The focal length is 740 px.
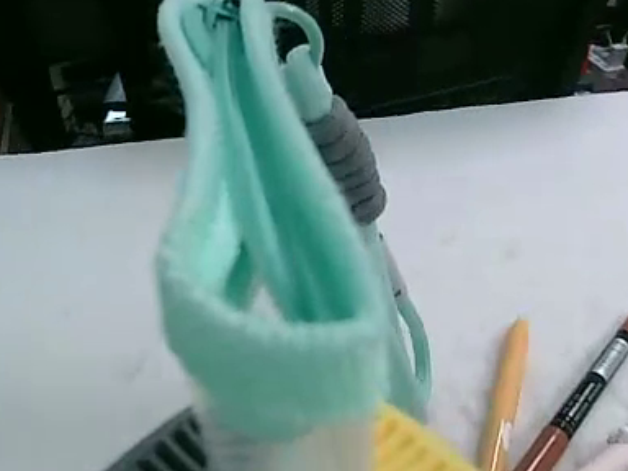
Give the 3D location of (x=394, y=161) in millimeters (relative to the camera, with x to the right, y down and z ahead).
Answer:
(53, -49, 486)

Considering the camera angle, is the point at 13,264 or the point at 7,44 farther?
the point at 7,44

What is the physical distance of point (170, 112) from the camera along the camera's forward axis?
0.711 meters

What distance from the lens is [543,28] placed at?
26.75 inches

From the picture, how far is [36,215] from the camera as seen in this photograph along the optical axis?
0.451 meters

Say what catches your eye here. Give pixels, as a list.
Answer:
- pouch (272, 282)

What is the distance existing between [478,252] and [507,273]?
0.074 feet

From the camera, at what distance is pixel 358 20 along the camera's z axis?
634 millimetres

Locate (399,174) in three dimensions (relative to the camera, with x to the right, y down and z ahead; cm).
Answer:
(5.5, -3.9, 47.4)

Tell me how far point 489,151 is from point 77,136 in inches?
58.03

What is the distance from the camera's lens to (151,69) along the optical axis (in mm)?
680

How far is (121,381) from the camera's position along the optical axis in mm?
345

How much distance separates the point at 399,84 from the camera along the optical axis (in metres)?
0.699

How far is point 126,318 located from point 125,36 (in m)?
0.356

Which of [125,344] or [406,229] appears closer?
[125,344]

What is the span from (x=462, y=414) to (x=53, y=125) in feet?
5.231

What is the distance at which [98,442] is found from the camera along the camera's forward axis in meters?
0.318

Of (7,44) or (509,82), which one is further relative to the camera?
(7,44)
